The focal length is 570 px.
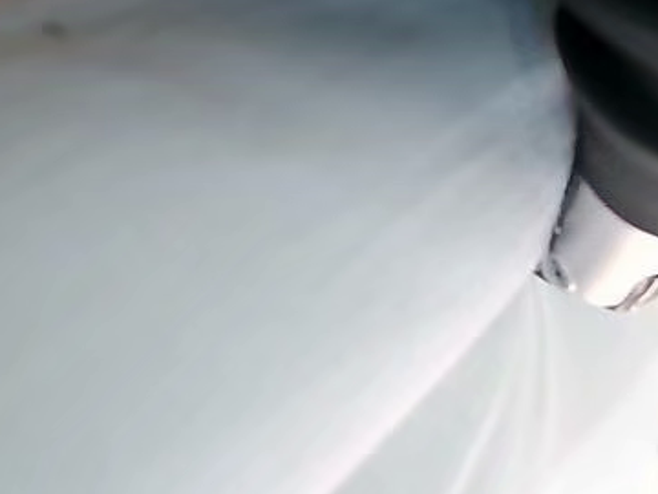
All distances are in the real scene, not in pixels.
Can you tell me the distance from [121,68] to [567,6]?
6.5 cm

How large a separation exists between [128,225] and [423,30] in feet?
0.185

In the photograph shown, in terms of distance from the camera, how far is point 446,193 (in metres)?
0.098

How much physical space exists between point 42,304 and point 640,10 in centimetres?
8.5

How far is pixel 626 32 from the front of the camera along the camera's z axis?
7.3 centimetres

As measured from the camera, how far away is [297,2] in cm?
9.1

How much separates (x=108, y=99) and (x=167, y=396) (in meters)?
0.057

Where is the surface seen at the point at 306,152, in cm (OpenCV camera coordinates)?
(-0.3, -1.5, 9.0)

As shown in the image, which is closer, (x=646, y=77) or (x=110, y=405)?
(x=646, y=77)

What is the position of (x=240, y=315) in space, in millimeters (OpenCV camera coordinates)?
(-13, 10, 91)

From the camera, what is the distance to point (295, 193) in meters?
0.089

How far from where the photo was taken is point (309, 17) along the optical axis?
0.091 m

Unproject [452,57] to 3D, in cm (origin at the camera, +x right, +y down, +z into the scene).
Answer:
(2.2, -3.3, 9.7)

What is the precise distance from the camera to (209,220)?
87 millimetres

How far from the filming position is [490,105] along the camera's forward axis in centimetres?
10.0

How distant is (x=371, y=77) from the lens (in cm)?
9.3

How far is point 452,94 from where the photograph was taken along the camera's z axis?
0.319ft

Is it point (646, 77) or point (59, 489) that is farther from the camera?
point (59, 489)
